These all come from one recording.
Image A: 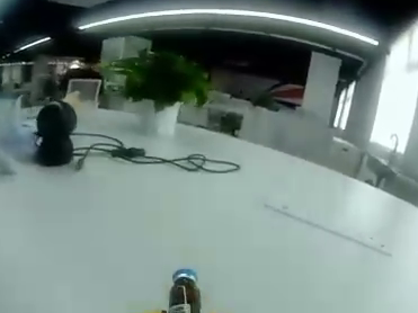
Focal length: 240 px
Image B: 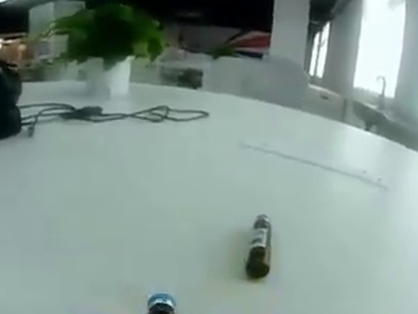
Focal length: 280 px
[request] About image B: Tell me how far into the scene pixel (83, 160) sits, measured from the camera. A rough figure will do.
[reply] around 0.3 metres
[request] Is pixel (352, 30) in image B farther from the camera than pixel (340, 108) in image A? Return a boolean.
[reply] false
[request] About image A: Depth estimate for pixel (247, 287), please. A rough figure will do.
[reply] around 0.2 metres
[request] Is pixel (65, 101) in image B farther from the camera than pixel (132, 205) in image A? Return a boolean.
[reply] true
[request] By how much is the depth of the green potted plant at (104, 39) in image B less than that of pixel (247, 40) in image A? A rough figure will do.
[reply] 4.1 metres
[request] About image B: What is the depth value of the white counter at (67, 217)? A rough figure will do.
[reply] around 0.2 metres
